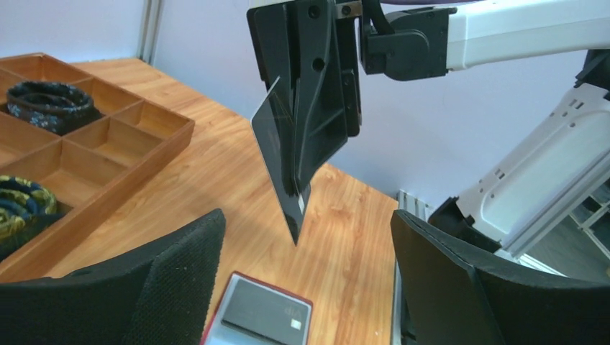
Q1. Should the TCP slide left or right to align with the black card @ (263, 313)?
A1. In this image, the black card @ (263, 313) sits on the gripper's left.

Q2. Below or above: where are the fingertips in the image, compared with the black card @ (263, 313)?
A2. The fingertips appear above the black card @ (263, 313) in the image.

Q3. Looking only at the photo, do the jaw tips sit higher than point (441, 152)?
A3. No.

